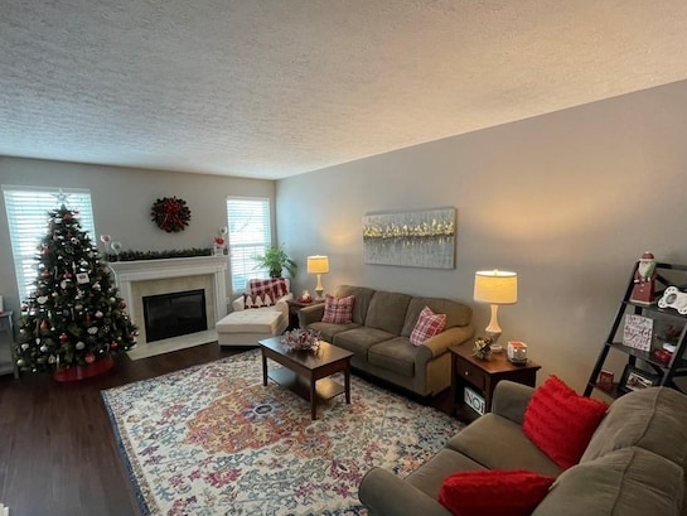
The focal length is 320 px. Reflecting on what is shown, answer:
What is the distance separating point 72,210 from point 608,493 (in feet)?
16.8

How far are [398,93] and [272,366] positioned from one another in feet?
9.95

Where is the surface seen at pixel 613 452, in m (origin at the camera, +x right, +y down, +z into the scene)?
(0.95, 0.69, 1.18)

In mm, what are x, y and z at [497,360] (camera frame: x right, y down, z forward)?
(1196, 813, 2602)

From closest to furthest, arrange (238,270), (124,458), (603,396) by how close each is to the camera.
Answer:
1. (124,458)
2. (603,396)
3. (238,270)

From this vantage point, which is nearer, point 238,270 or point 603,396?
point 603,396

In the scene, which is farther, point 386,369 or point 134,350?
point 134,350

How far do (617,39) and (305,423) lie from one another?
308 cm

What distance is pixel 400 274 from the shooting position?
13.4ft

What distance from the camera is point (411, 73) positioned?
79.8 inches

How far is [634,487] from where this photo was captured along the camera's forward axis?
0.95 metres

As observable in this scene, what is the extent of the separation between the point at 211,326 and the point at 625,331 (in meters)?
5.01

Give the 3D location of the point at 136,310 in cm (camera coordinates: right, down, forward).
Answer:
(-293, 75, 432)

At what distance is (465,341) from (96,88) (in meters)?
3.53

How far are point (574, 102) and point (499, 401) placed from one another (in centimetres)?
226

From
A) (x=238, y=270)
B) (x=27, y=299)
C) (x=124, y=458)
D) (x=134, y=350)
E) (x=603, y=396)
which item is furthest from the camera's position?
(x=238, y=270)

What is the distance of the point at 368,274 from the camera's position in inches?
175

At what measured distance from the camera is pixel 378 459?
7.27ft

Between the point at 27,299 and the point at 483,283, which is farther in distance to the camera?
the point at 27,299

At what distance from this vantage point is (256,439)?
7.85 ft

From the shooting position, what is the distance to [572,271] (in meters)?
2.77

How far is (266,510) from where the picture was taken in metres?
1.77

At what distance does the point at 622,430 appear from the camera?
128 centimetres
